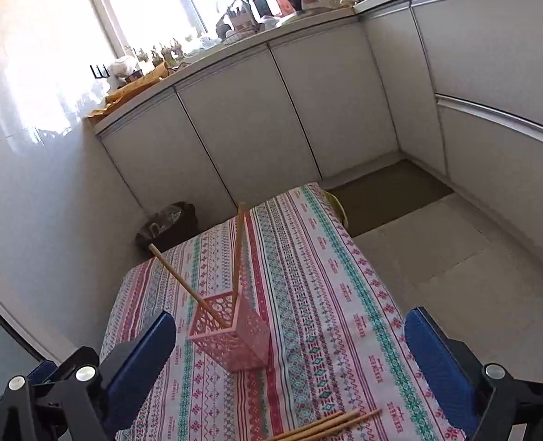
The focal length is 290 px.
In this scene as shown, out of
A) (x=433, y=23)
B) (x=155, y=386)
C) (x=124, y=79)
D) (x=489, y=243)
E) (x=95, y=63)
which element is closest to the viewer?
(x=155, y=386)

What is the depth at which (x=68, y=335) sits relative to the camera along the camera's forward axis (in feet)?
1.79

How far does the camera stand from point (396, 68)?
0.87 metres

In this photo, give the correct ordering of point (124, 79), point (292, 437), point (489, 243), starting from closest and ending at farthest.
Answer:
point (292, 437)
point (489, 243)
point (124, 79)

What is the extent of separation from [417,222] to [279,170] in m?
0.60

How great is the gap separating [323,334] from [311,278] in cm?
12.5

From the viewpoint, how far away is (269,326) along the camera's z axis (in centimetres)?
42.6

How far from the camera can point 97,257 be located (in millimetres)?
803

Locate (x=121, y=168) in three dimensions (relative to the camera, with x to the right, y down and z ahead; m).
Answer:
(-0.655, -0.230, 1.118)

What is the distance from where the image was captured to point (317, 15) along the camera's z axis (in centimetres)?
89.2

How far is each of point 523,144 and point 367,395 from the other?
62.1 cm

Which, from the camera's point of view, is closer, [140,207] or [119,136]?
[119,136]

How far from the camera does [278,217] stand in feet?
2.20

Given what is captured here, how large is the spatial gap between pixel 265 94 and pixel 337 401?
104.7 cm

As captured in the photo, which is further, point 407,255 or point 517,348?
point 407,255

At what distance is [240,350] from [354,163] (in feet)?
3.51

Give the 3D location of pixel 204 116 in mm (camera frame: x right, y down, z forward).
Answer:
(-270, -410, 1062)

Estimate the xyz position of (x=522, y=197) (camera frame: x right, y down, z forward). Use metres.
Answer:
(0.624, -0.069, 0.511)

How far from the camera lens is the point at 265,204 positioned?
2.432ft

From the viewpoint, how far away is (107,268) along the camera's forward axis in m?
0.83

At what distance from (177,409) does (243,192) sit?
38.51 inches

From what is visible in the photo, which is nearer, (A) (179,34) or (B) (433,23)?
(B) (433,23)

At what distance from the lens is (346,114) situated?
1112mm
